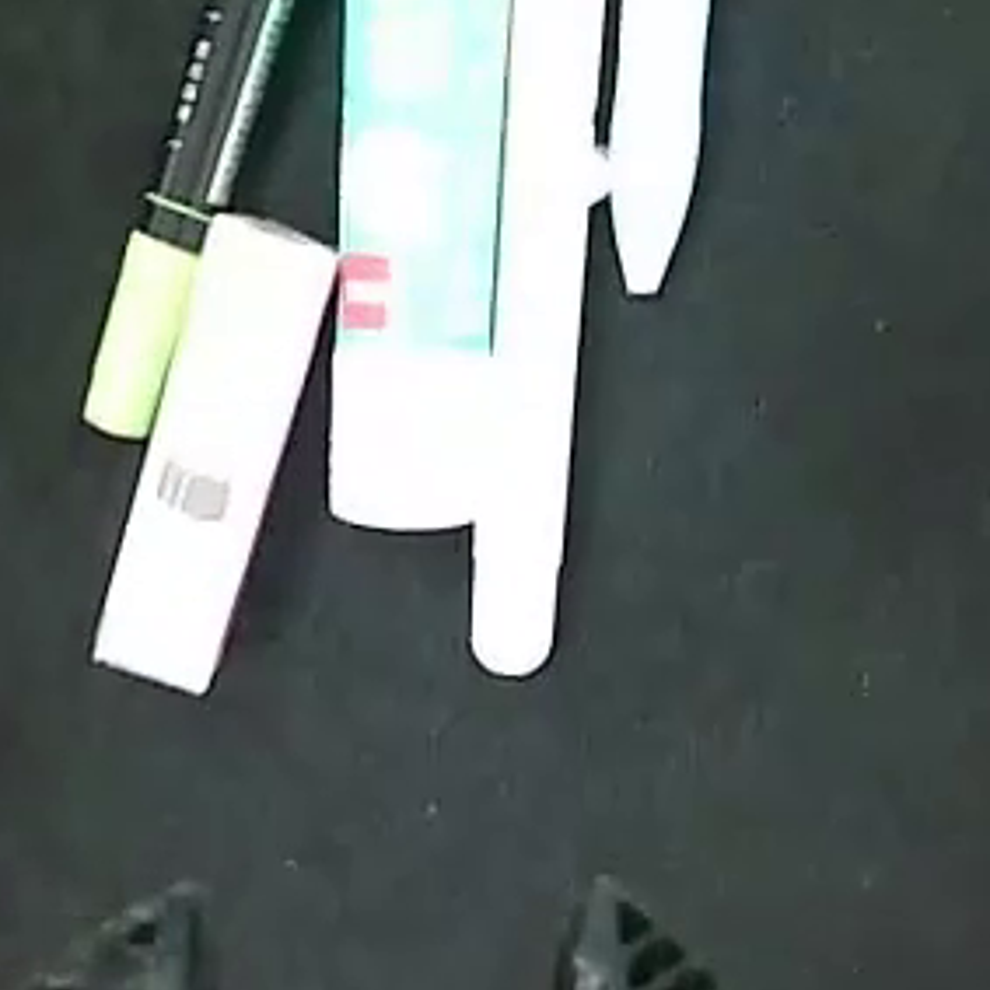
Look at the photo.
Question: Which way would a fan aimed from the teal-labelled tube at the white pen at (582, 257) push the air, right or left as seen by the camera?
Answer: Right.

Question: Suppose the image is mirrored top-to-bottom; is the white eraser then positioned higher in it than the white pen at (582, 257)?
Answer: Yes.

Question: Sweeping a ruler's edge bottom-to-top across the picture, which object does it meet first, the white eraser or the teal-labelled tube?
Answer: The white eraser.

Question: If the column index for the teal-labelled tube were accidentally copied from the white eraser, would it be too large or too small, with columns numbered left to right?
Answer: Too small.

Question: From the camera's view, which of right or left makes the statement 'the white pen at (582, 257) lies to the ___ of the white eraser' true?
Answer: Right.

